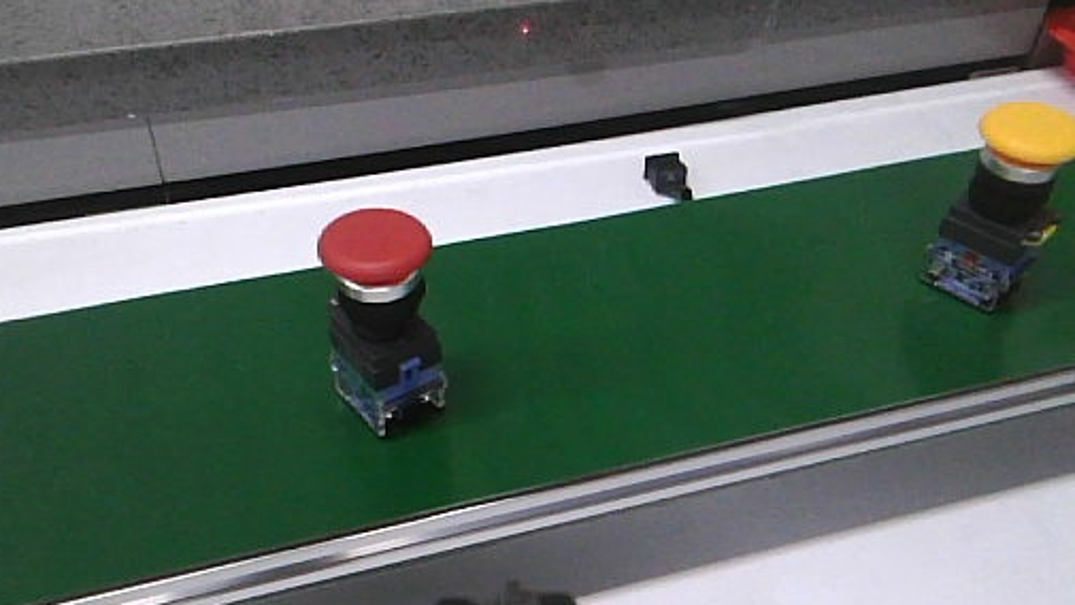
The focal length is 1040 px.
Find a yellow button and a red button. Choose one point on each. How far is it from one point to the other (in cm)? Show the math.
Yellow button: at (1029, 133), depth ≈ 38.2 cm
Red button: at (375, 248), depth ≈ 32.8 cm
Gap in the image plane ≈ 23.7 cm
Depth gap = 38.2 − 32.8 = 5.4 cm
Straight-line distance = √(gap in the image plane² + depth gap²) = √(23.7² + 5.4²) = 24.3 cm
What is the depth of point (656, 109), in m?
0.666
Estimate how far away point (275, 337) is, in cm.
42.0
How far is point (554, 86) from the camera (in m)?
0.630
